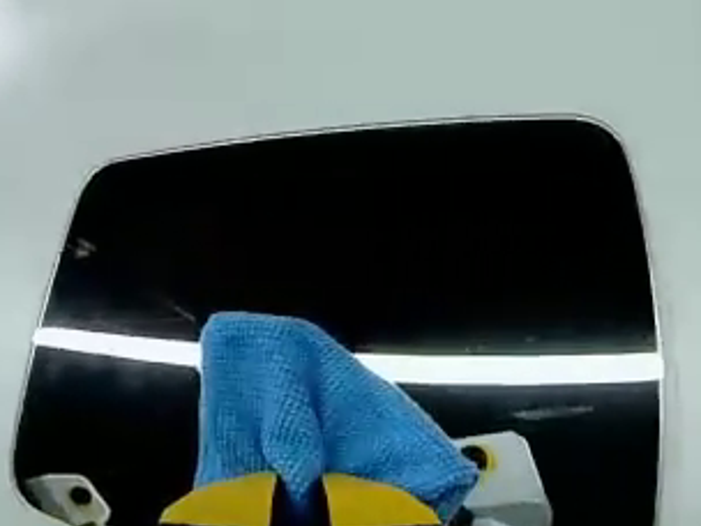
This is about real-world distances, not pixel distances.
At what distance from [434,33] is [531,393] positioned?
151mm

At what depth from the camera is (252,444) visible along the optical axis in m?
0.11

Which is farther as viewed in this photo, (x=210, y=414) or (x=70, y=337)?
(x=70, y=337)

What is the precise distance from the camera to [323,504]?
0.295 ft

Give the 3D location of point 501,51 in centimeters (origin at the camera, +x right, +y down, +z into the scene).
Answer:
(6.4, -8.5, 17.9)

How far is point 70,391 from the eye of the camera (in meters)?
0.16

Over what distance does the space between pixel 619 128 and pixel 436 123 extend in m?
0.07

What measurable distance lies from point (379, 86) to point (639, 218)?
0.11 m

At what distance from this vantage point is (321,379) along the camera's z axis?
12.1 centimetres

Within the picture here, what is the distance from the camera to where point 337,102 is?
188 mm

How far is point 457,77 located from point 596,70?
0.190 ft

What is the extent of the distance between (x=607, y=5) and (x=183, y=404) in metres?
0.24

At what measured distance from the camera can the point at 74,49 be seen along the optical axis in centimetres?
28.0

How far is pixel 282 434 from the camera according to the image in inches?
4.24

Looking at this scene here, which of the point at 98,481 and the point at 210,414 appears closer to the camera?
the point at 210,414

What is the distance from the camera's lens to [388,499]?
9.0 centimetres

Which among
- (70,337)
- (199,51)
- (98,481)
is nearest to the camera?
(98,481)

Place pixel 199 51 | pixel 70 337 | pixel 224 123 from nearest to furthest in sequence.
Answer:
pixel 70 337, pixel 224 123, pixel 199 51

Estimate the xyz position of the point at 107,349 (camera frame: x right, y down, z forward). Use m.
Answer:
(-0.090, 0.033, 0.164)

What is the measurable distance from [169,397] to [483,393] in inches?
3.93

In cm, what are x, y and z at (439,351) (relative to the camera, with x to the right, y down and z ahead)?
(2.6, 2.5, 13.5)

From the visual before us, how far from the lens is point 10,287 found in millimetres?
199

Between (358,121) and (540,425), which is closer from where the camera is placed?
(540,425)
